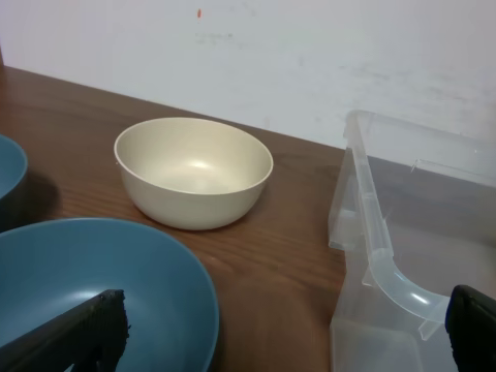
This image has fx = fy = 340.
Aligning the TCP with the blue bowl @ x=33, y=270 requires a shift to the left.
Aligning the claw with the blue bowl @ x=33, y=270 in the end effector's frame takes 18.0 centimetres left and 8.9 centimetres down.
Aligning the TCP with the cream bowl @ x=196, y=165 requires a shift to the left.
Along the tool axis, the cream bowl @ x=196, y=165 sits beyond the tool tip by 33.5 centimetres.
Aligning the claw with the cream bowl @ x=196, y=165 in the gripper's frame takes 10.9 centimetres left and 9.6 centimetres down.
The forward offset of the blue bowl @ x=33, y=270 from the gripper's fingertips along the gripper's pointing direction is 12.0 centimetres.
